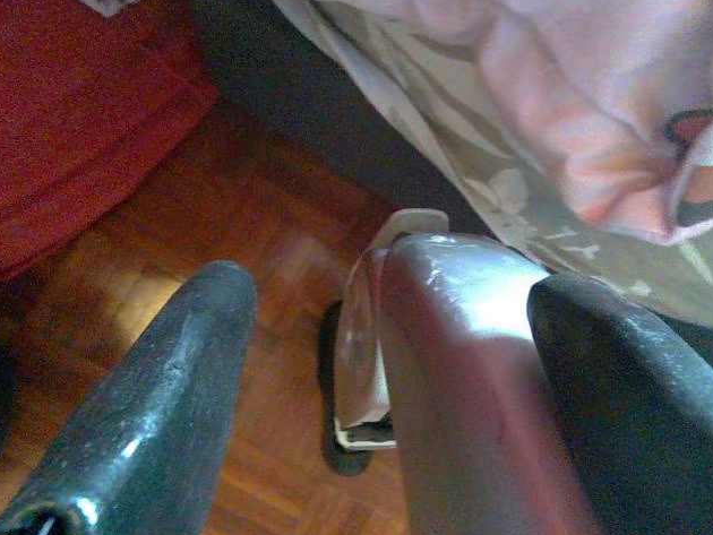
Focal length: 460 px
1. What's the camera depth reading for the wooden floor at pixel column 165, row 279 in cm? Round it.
56
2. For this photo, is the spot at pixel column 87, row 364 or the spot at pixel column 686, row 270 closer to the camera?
spot at pixel column 686, row 270
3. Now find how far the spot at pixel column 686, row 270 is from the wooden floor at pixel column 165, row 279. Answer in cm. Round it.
52
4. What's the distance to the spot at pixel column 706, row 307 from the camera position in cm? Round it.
32
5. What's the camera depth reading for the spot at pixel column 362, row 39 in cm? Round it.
28
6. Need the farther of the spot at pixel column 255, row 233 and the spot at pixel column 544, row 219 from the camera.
spot at pixel column 255, row 233
